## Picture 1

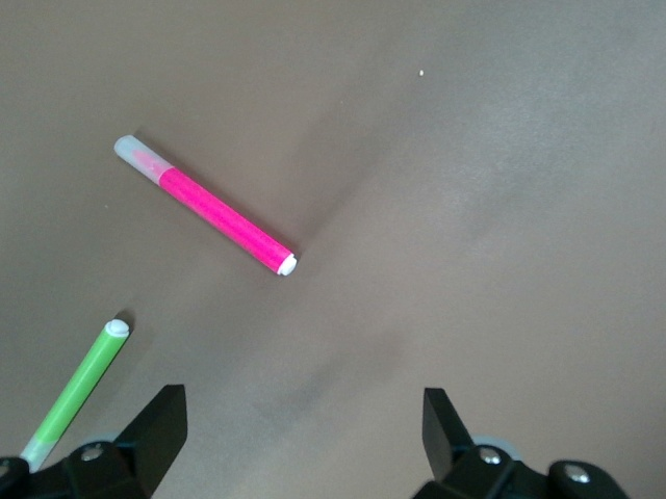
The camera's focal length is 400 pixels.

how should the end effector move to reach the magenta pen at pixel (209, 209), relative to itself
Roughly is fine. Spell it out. left six centimetres, up eight centimetres and forward nine centimetres
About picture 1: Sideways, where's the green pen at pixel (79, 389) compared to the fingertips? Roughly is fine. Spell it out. left sixteen centimetres
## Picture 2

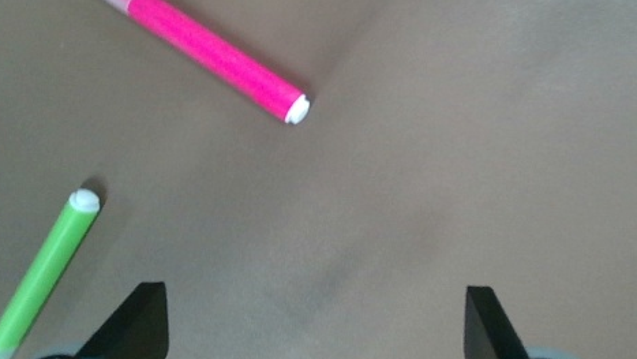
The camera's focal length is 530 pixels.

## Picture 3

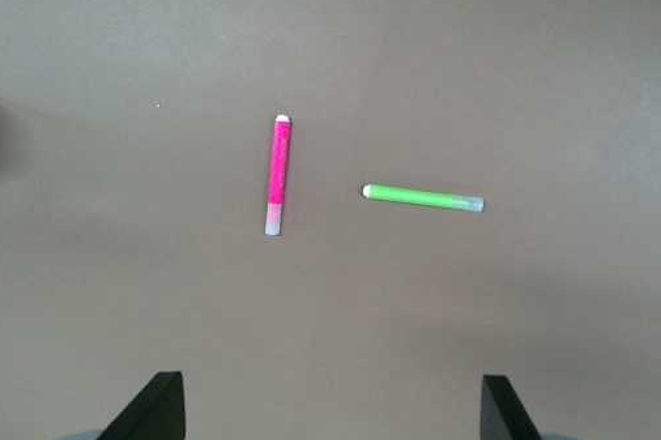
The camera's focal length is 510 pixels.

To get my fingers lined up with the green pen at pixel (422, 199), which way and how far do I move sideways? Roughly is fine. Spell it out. right seven centimetres
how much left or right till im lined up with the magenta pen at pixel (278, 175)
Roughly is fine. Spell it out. left nine centimetres
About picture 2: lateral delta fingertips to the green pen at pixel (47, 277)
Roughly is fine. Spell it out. left fifteen centimetres
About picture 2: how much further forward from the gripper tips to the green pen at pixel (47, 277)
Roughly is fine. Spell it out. eleven centimetres
